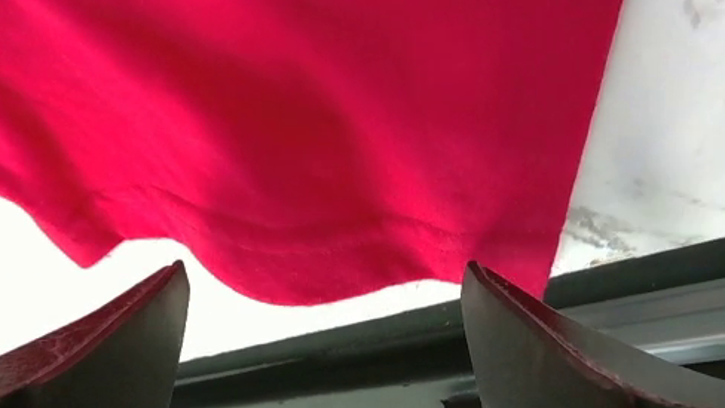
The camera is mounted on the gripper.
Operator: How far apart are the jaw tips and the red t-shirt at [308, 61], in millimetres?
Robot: 55 millimetres
